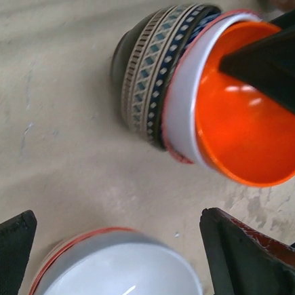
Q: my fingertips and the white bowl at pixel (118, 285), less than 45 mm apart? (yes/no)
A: no
